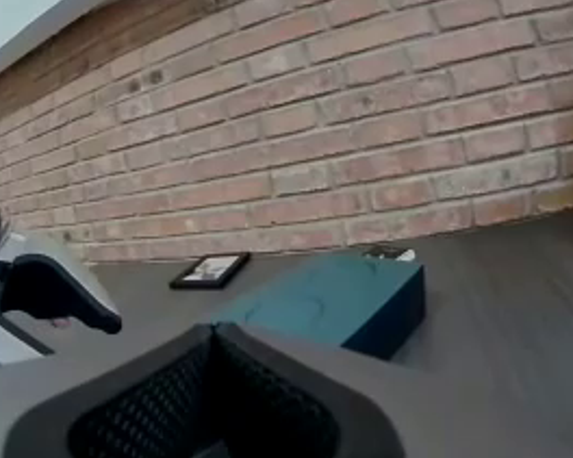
the point at column 231, row 179 camera depth	67.5 centimeters
the point at column 231, row 103 distance to camera	62.5 centimeters
depth at the point at column 224, row 7	56.4 centimeters
